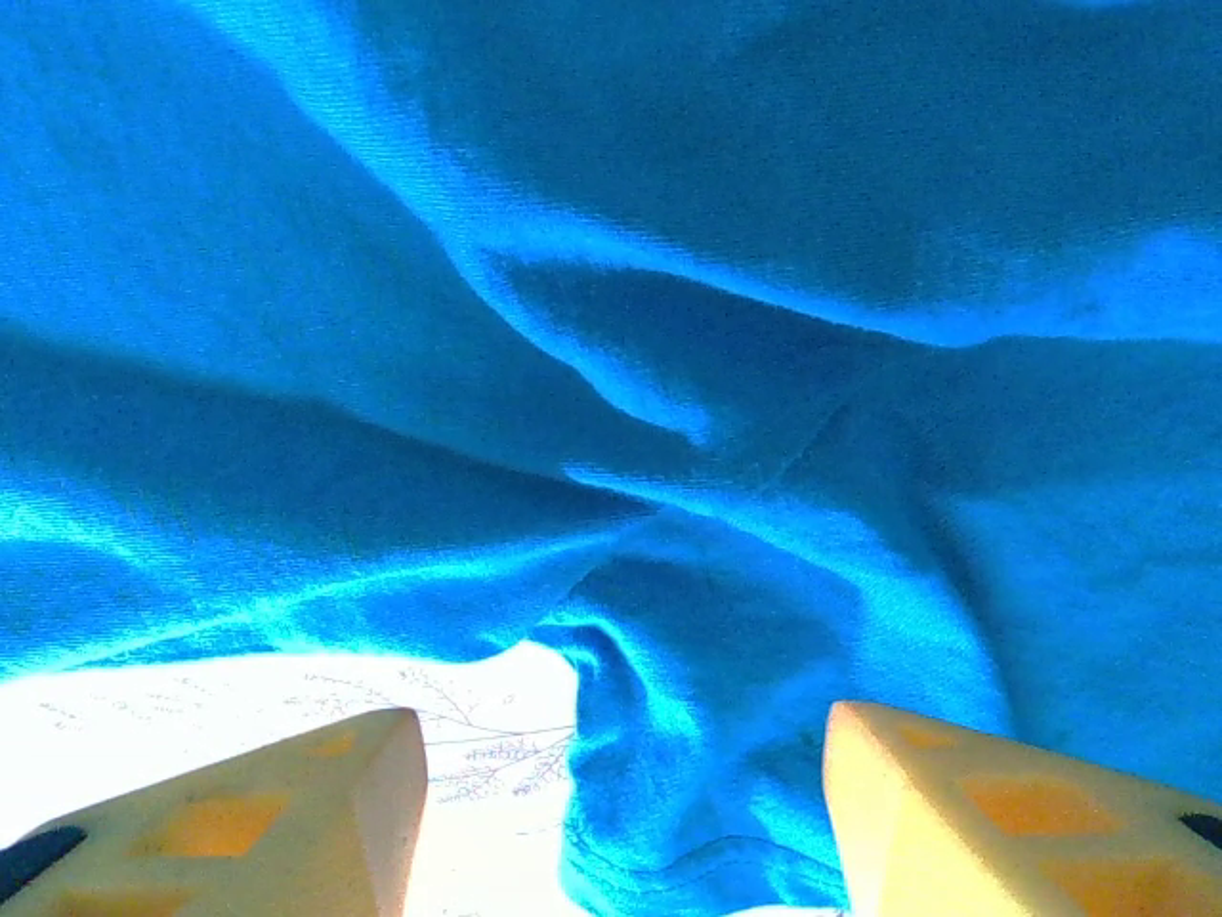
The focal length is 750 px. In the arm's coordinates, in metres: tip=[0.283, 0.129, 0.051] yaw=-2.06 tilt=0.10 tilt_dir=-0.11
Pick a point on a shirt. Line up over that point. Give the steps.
Shirt: pixel (764, 383)
Spot straight below the gripper: (630, 596)
Offset right in the picture ≈ 0.020 m
Offset up in the picture ≈ 0.038 m
Picture right, in the arm's axes = (cos(yaw), sin(yaw)) = (cos(-2.06), sin(-2.06)) = (-0.470, -0.883)
Picture up, in the arm's axes = (-sin(yaw), cos(yaw)) = (0.883, -0.470)
Move = offset right × picture right + offset up × picture up = 0.020 × (-0.470, -0.883) + 0.038 × (0.883, -0.470) = (0.024, -0.036) m
New position = tip + move = (0.283, 0.129) + (0.024, -0.036) = (0.307, 0.093) m
Length of the move = √(0.024² + (-0.036)²) = 0.043 m
Lined up already (within 0.02 m)? 0.043 ≥ 0.02, so no
